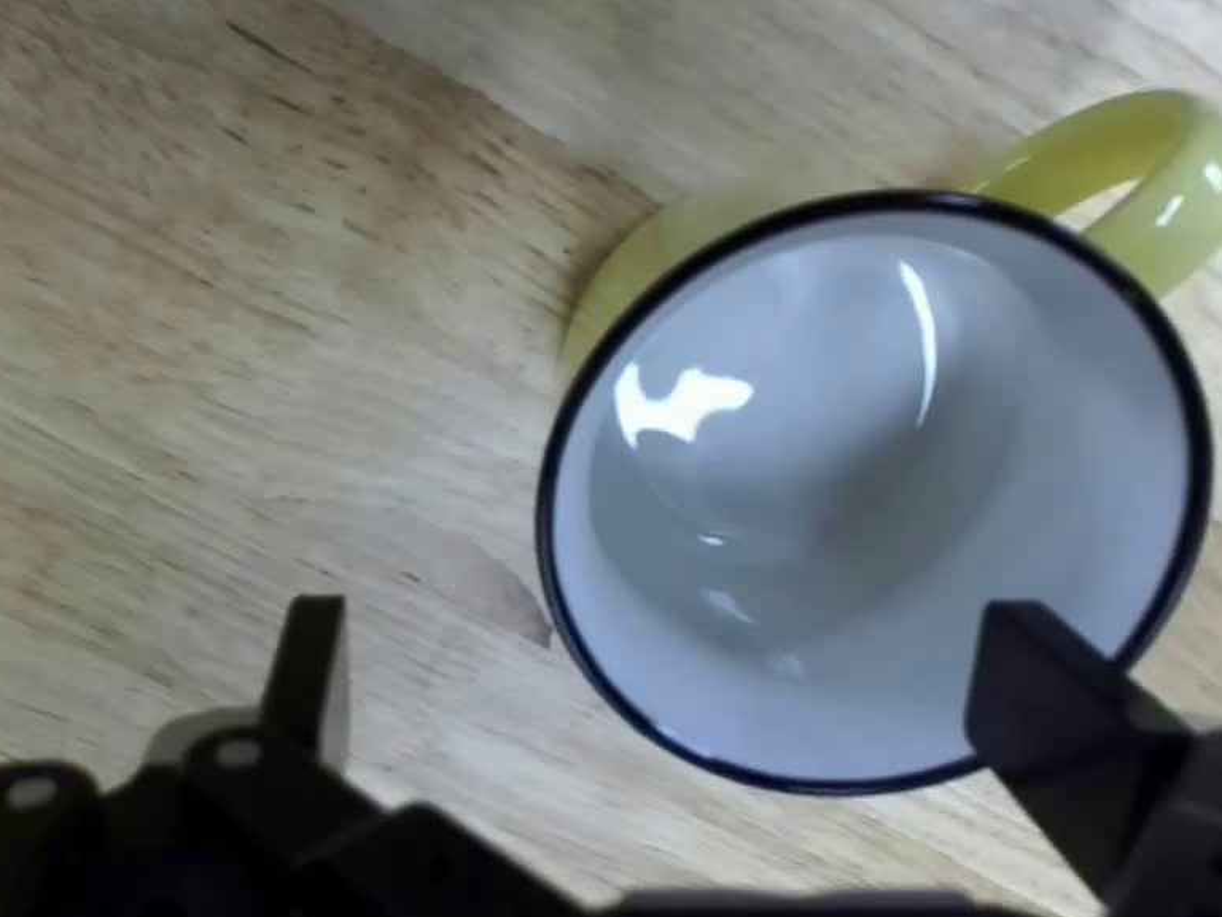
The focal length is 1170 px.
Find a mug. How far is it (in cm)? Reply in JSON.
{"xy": [883, 437], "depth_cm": 24.8}
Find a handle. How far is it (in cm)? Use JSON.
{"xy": [1152, 139], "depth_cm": 18.0}
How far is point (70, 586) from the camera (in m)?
0.282
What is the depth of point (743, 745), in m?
0.192
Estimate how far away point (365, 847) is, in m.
0.094
